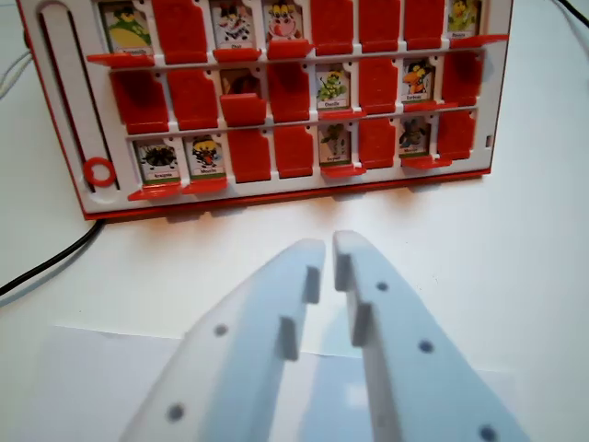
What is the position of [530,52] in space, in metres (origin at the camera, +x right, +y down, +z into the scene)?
(0.249, -0.171, 0.340)

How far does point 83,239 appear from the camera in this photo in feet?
0.712

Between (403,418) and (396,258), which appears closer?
(403,418)

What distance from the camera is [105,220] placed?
0.230 metres

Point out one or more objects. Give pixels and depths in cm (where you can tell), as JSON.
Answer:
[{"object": "black cable", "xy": [47, 263]}, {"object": "white table", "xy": [516, 257], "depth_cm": 23.5}, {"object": "red board", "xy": [275, 198], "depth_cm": 24.6}]

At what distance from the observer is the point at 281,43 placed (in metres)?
0.192

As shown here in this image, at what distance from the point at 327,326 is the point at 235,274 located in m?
0.071

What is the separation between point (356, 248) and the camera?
0.096 meters

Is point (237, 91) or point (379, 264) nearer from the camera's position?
point (379, 264)

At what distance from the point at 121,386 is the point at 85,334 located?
4.0 cm

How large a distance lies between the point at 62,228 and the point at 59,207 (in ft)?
0.057

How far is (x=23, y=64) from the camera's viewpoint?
28.3 centimetres

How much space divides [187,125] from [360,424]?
0.692ft

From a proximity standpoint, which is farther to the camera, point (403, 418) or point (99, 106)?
point (99, 106)

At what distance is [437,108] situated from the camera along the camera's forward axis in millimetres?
230

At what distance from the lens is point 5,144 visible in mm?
248

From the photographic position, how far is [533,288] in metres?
0.225

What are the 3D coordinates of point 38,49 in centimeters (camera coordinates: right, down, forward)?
(-14.8, -9.3, 18.0)
